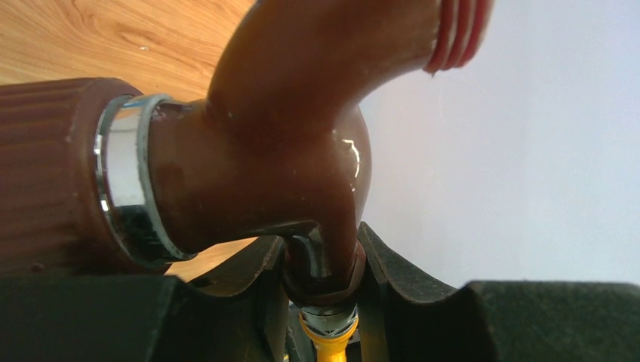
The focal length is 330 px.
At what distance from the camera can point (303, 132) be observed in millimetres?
72

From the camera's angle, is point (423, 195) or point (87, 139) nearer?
point (87, 139)

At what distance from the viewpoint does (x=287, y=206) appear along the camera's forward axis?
79 millimetres

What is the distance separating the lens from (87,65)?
0.30 m

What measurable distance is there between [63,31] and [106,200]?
321 millimetres

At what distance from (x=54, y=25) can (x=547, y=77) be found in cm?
82.2

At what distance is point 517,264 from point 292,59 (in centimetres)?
79.2

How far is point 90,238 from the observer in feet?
0.22

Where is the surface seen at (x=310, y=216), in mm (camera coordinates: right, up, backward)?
(-4, -8, -83)

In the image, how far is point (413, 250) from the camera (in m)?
0.81

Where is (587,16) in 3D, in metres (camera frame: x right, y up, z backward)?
(0.533, 0.343, -0.656)

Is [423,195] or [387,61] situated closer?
[387,61]

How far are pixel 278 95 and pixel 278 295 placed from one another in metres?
0.06

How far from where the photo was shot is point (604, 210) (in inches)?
24.97

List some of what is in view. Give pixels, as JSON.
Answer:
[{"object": "dark reddish-brown water faucet", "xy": [280, 144]}]

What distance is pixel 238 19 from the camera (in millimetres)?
486

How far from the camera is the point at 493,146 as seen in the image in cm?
73.1
